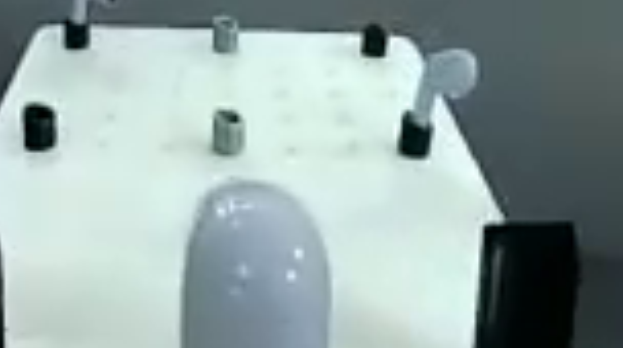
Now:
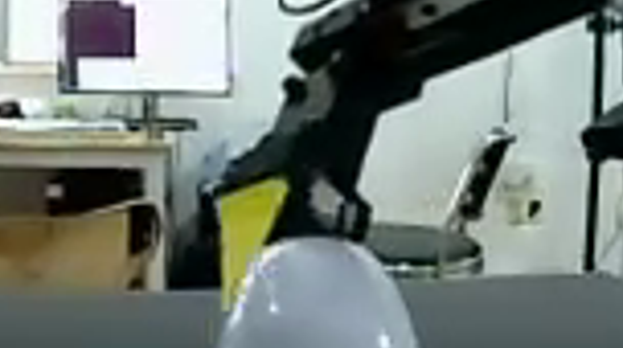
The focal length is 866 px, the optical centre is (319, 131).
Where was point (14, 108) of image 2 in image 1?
out of view
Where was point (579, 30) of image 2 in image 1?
out of view
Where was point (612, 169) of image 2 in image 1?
out of view
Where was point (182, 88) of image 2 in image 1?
out of view
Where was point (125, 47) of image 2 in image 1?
out of view
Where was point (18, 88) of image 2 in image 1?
out of view
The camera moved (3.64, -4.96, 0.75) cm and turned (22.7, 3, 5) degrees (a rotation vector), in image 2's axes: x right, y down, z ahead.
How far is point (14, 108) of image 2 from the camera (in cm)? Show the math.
Same point in image 1: out of view, so can't triangulate
Depth: about 251.9 cm
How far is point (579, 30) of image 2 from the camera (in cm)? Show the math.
Same point in image 1: out of view, so can't triangulate
Depth: about 306.7 cm
